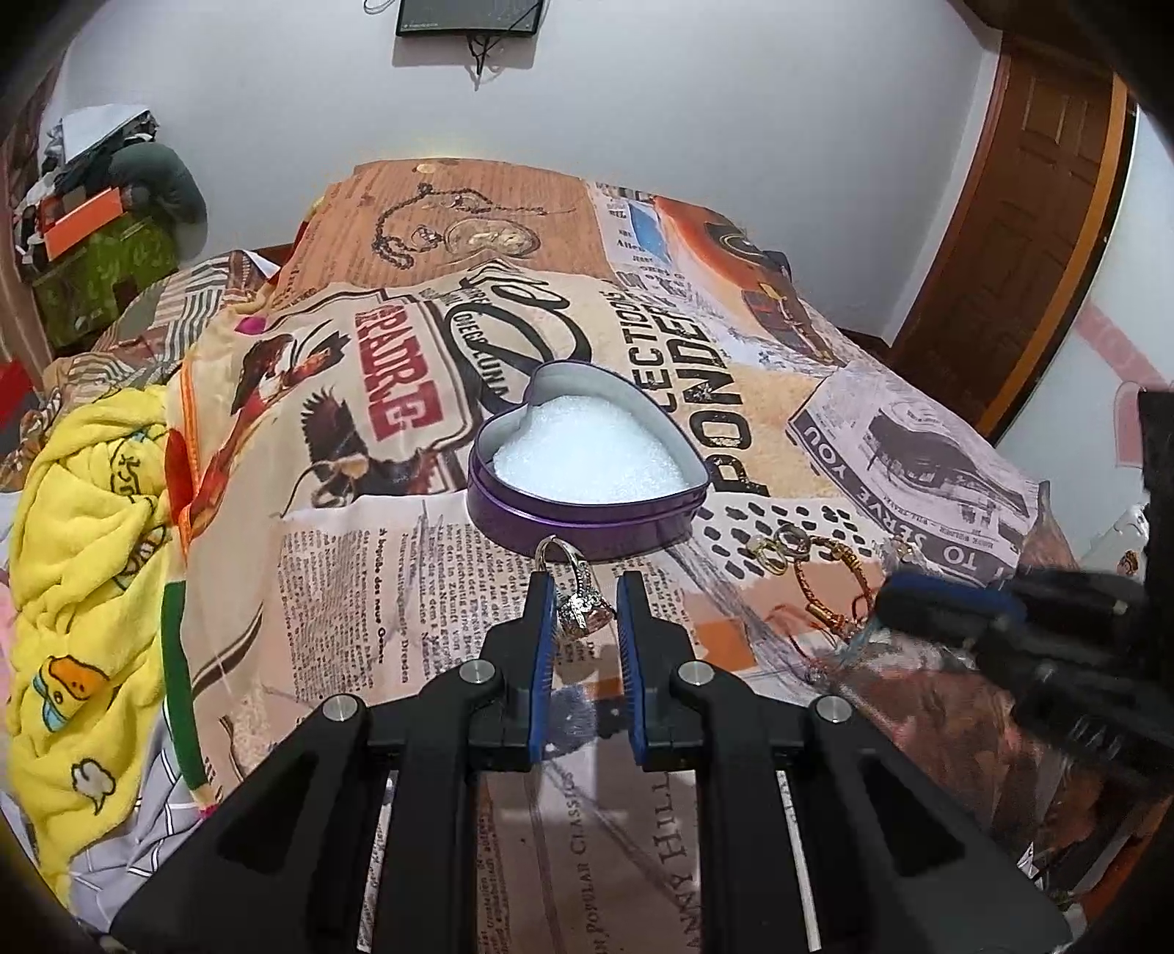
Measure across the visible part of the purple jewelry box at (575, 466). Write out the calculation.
Actual size ≈ 9.9 cm
Endpoints: (481, 427), (693, 516)
Apparent size = √((693 - 481)² + (516 - 427)²) = 230 px
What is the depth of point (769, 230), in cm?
145.1
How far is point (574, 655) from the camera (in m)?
0.152
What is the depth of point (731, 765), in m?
0.056
